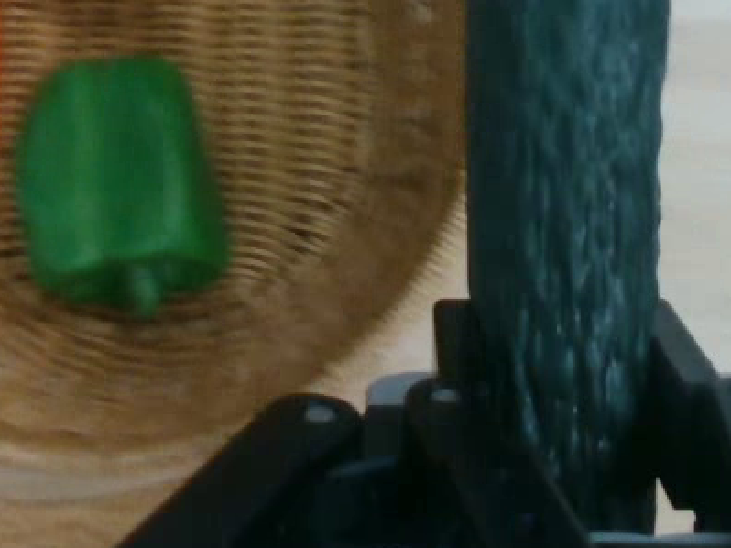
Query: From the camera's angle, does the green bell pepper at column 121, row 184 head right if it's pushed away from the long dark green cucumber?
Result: no
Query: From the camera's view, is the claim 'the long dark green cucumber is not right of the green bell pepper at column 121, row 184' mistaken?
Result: yes
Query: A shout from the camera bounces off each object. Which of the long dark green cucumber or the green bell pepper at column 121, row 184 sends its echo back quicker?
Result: the long dark green cucumber
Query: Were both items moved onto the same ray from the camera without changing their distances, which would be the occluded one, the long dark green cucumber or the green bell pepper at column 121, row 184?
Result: the green bell pepper
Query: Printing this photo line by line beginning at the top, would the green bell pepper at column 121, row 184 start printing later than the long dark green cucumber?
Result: yes
